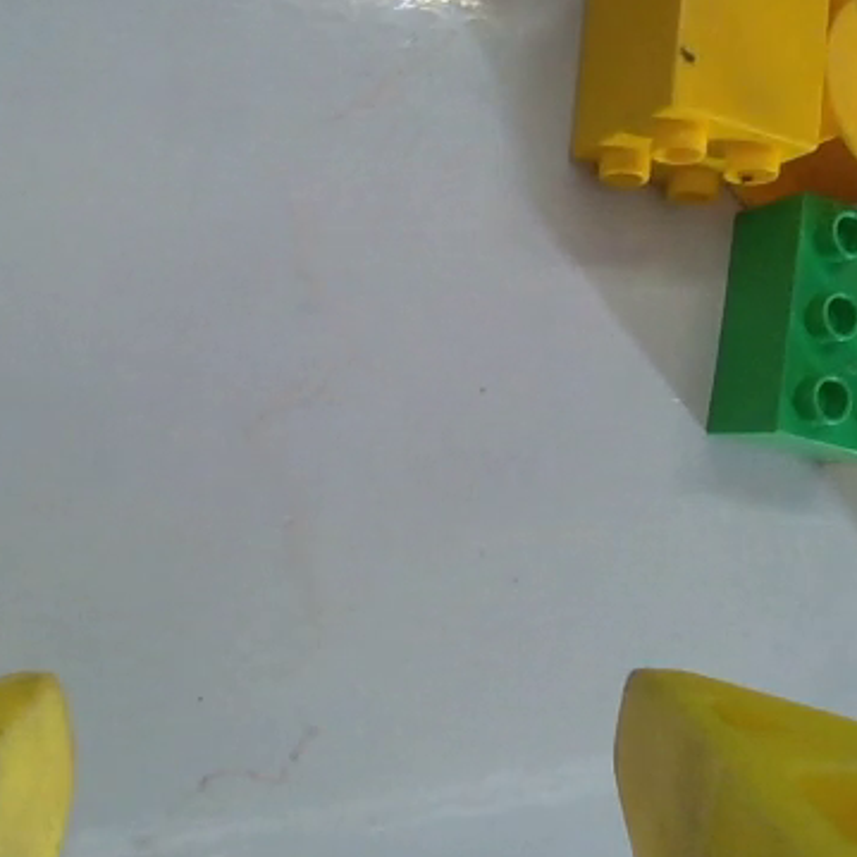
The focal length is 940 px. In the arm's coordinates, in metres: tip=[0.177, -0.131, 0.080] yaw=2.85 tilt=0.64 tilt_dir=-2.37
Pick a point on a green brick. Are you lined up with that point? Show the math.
Green brick: pixel (822, 299)
Where the gripper would land, going straight down: (208, 623)
Error right in the image ≈ 0.111 m
Error up in the image ≈ 0.055 m
Image right, in the arm's axes = (cos(yaw), sin(yaw)) = (cos(2.85), sin(2.85)) = (-0.958, 0.287)
Image up, in the arm's axes = (-sin(yaw), cos(yaw)) = (-0.287, -0.958)
Move = error right × image right + error up × image up = 0.111 × (-0.958, 0.287) + 0.055 × (-0.287, -0.958) = (-0.122, -0.021) m
Target = tip + move = (0.177, -0.131) + (-0.122, -0.021) = (0.055, -0.152) m
Length of the move = √((-0.122)² + (-0.021)²) = 0.124 m
Lined up (within 0.02 m)? 0.124 ≥ 0.02, so no
